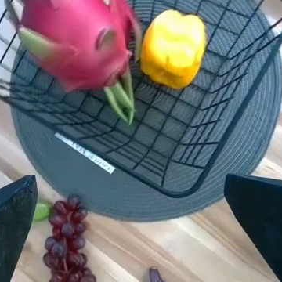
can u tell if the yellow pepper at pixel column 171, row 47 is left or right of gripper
right
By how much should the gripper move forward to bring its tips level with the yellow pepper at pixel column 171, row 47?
205 millimetres
